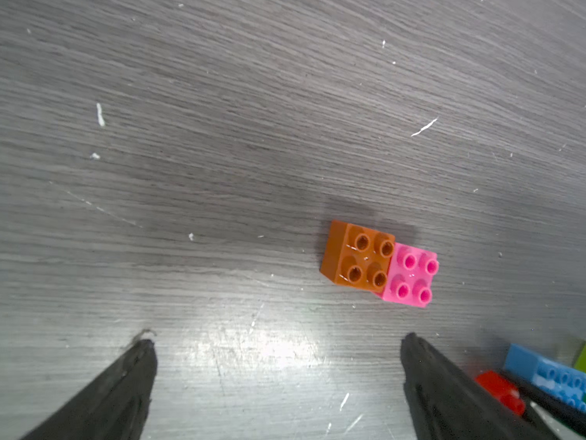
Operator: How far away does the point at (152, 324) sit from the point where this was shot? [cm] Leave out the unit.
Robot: 12.9
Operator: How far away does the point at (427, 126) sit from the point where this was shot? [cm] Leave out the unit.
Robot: 17.5
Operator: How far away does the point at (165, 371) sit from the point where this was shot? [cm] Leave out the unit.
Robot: 13.3
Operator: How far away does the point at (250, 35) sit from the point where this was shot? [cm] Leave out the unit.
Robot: 13.1
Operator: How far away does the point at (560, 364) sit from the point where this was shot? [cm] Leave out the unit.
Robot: 20.1
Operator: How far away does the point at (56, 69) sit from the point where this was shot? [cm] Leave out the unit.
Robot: 10.4
